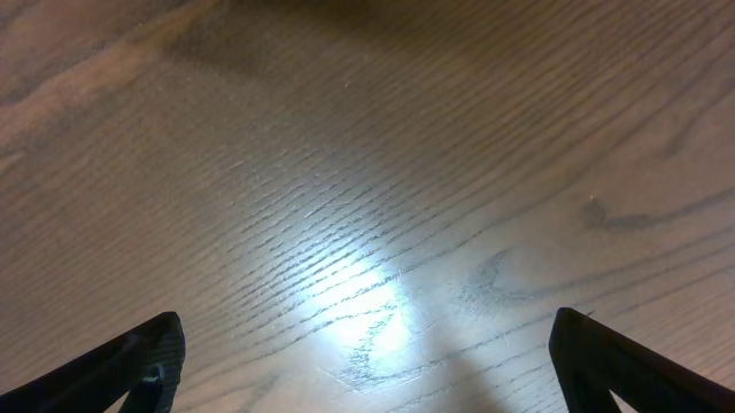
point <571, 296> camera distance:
22.4 cm
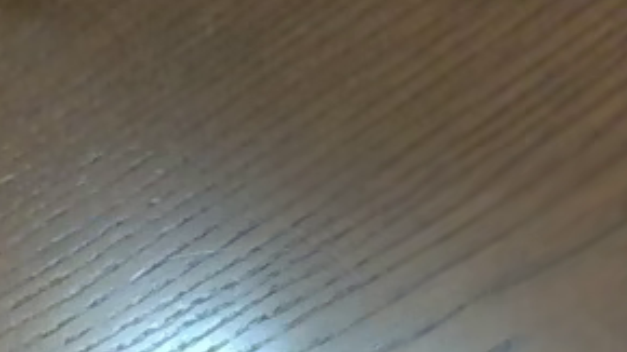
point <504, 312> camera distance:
21.3 cm
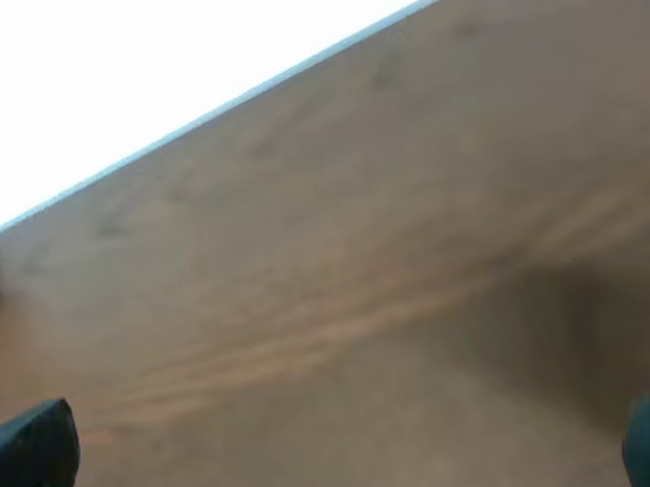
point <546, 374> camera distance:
31.0 cm
